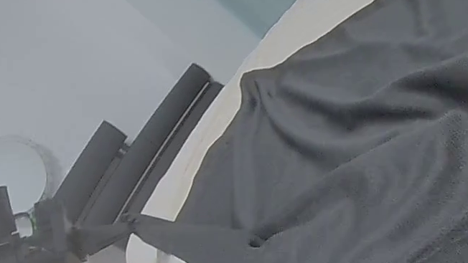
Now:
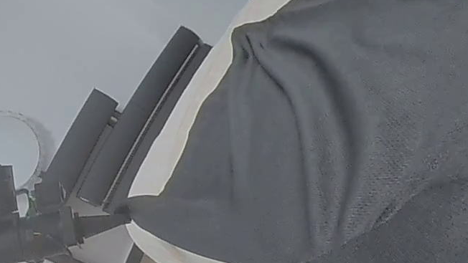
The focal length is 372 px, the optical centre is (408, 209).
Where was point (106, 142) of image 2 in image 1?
[115, 172]
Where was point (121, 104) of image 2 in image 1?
[130, 138]
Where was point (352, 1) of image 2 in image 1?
[362, 58]
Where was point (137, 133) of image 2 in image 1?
[144, 167]
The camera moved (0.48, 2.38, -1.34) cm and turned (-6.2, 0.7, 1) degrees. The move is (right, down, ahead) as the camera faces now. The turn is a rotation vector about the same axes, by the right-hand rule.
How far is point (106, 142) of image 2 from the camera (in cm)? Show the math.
In image 1: (115, 172)
Lens distortion: too large to triangulate
Estimated depth ≈ 168.1 cm
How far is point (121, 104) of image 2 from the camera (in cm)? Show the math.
In image 1: (130, 138)
Lens distortion: too large to triangulate
Estimated depth ≈ 182.2 cm
